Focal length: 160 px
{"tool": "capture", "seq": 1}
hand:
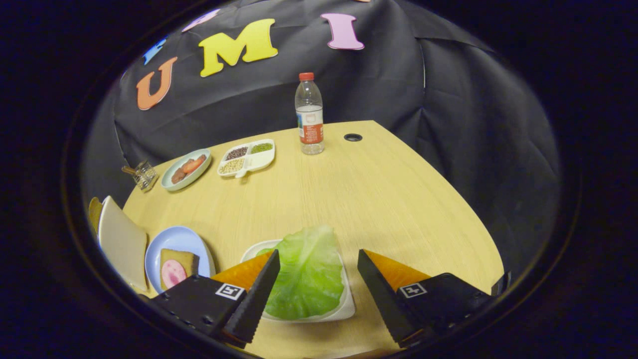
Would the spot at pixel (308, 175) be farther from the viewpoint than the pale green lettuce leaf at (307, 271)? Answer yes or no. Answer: Yes
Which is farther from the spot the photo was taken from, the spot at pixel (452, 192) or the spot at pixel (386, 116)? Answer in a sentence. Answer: From the camera's viewpoint, the farther of the spot at pixel (452, 192) and the spot at pixel (386, 116) is the spot at pixel (386, 116).
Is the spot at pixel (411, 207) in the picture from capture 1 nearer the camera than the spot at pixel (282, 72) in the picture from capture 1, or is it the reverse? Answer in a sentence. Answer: Between the spot at pixel (411, 207) in the picture from capture 1 and the spot at pixel (282, 72) in the picture from capture 1, the one more in the foreground is the spot at pixel (411, 207) in the picture from capture 1.
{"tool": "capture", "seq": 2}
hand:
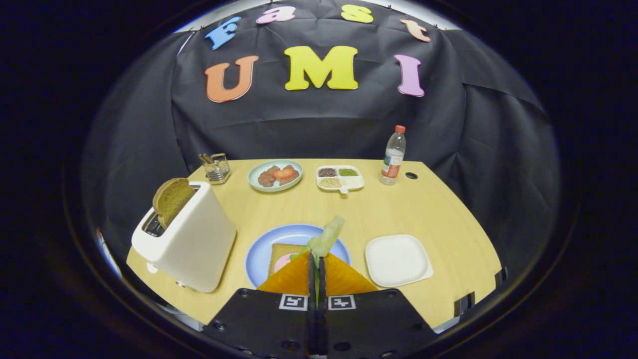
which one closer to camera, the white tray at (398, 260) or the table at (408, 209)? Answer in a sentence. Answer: Looking at the white tray at (398, 260) and the table at (408, 209), what sits nearer the lens is the white tray.
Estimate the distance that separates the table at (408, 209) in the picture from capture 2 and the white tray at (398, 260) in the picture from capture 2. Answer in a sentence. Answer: The estimated distance from the white tray at (398, 260) in the picture from capture 2 to the table at (408, 209) in the picture from capture 2 is 8.3 inches.
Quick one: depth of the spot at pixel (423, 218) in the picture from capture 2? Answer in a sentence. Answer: The distance from the camera to the spot at pixel (423, 218) in the picture from capture 2 is 15.8 inches.
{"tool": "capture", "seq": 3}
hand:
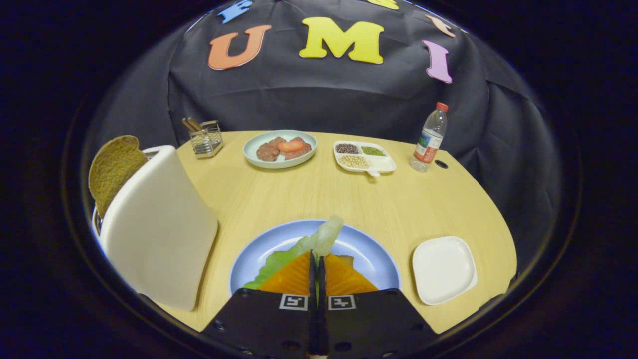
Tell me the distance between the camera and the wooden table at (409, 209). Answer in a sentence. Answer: The wooden table at (409, 209) has a depth from the camera of 11.4 inches.
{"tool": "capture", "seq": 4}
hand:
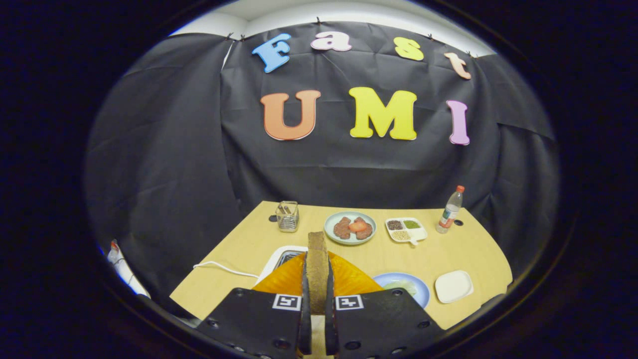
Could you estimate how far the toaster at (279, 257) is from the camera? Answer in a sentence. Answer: The toaster at (279, 257) appears at a camera distance of 10.5 inches.
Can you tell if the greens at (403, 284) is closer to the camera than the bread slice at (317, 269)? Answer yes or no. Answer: No
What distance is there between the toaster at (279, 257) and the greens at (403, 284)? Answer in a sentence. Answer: The segment joining the toaster at (279, 257) and the greens at (403, 284) has a length of 13.1 inches.
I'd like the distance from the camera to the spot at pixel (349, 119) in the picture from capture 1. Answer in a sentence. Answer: From the lens, the spot at pixel (349, 119) in the picture from capture 1 is about 28.6 inches away.
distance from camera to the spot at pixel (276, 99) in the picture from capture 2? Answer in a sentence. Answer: Seen from the camera, the spot at pixel (276, 99) in the picture from capture 2 lies at a depth of 26.2 inches.
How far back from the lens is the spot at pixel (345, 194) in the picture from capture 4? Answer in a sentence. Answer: The camera is separated from the spot at pixel (345, 194) in the picture from capture 4 by 34.1 inches.
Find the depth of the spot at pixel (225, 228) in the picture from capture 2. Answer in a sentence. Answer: By my estimate, the spot at pixel (225, 228) in the picture from capture 2 is 11.1 inches from the camera.
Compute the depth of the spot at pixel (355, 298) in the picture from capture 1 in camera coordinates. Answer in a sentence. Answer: Looking through the camera, the spot at pixel (355, 298) in the picture from capture 1 is about 5.8 inches away.
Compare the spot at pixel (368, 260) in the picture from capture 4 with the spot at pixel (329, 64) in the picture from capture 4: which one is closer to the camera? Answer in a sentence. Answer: Of the spot at pixel (368, 260) in the picture from capture 4 and the spot at pixel (329, 64) in the picture from capture 4, the lower depth value goes to the spot at pixel (368, 260) in the picture from capture 4.
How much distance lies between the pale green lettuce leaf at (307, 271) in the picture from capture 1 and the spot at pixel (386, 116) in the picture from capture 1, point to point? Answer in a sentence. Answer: The Euclidean distance from the pale green lettuce leaf at (307, 271) in the picture from capture 1 to the spot at pixel (386, 116) in the picture from capture 1 measures 32.9 inches.
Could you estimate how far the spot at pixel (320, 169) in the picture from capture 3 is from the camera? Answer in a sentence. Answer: The spot at pixel (320, 169) in the picture from capture 3 lies at roughly 14.8 inches from the camera.
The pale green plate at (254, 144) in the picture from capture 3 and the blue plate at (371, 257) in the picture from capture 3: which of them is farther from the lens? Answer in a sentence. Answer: Comparing the blue plate at (371, 257) in the picture from capture 3 and the pale green plate at (254, 144) in the picture from capture 3, the more distant object is the pale green plate.
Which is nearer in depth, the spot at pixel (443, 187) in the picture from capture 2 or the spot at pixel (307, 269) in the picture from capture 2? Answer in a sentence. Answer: Between the spot at pixel (307, 269) in the picture from capture 2 and the spot at pixel (443, 187) in the picture from capture 2, the nearer to the camera turns out to be the spot at pixel (307, 269) in the picture from capture 2.
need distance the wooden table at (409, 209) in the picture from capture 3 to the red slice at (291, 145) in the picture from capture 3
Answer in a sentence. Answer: A string stretched from the wooden table at (409, 209) in the picture from capture 3 to the red slice at (291, 145) in the picture from capture 3 would measure 13.5 inches.
